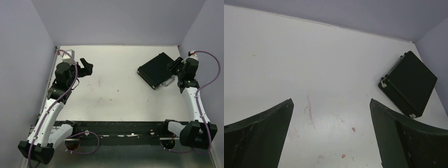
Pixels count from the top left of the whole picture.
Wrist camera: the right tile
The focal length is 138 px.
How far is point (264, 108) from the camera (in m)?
0.39
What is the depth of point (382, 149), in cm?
11.2
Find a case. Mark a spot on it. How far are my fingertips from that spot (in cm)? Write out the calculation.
Where the fingertips would meet: pixel (331, 102), depth ≈ 14.9 cm
Case: pixel (411, 82), depth ≈ 59.6 cm
Ahead = object depth − fingertip depth = 59.6 − 14.9 = 44.7 cm
Right of the fingertips ≈ 33.3 cm
Down from the fingertips ≈ -3.3 cm
Total distance = √(ahead² + right² + down²) = √(44.7² + 33.3² + (-3.3)²) = 55.8 cm
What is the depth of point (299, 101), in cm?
44.2
